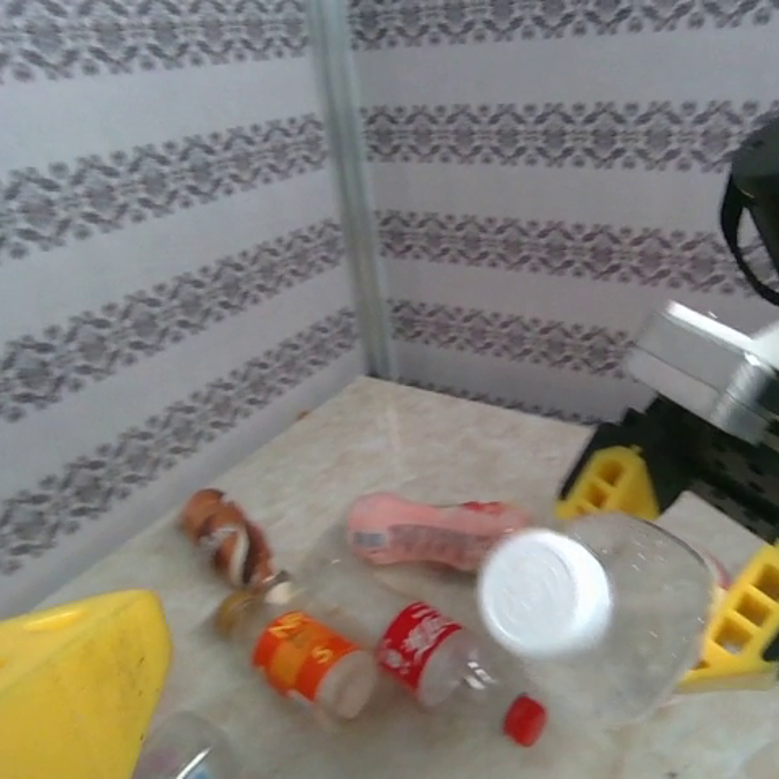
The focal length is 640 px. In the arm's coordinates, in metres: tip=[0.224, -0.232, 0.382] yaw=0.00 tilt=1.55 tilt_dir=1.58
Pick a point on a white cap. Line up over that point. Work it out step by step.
White cap: at (542, 591)
Going straight down, the gripper lands: below the image
Error right in the image ≈ 0.012 m
Error up in the image ≈ 0.049 m
Image right, in the arm's axes = (cos(yaw), sin(yaw)) = (cos(0.00), sin(0.00)) = (1.000, 0.000)
Image up, in the arm's axes = (-sin(yaw), cos(yaw)) = (0.000, 1.000)
Move = error right × image right + error up × image up = 0.012 × (1.000, 0.000) + 0.049 × (0.000, 1.000) = (0.012, 0.049) m
New position = tip + move = (0.224, -0.232) + (0.012, 0.049) = (0.236, -0.183) m
Length of the move = √(0.012² + 0.049²) = 0.050 m
Lined up already (within 0.02 m)? 0.050 ≥ 0.02, so no
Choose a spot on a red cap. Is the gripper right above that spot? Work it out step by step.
Red cap: at (528, 718)
Going straight down, the gripper lands: below the image
Error right in the image ≈ 0.008 m
Error up in the image ≈ 0.214 m
Image right, in the arm's axes = (cos(yaw), sin(yaw)) = (cos(0.00), sin(0.00)) = (1.000, 0.000)
Image up, in the arm's axes = (-sin(yaw), cos(yaw)) = (0.000, 1.000)
Move = error right × image right + error up × image up = 0.008 × (1.000, 0.000) + 0.214 × (0.000, 1.000) = (0.008, 0.214) m
New position = tip + move = (0.224, -0.232) + (0.008, 0.214) = (0.232, -0.018) m
Length of the move = √(0.008² + 0.214²) = 0.214 m
Lined up (within 0.02 m)? 0.214 ≥ 0.02, so no
